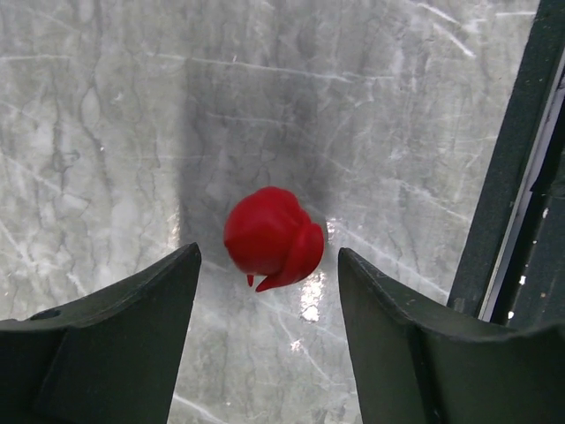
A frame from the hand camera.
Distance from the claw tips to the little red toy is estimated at three centimetres.
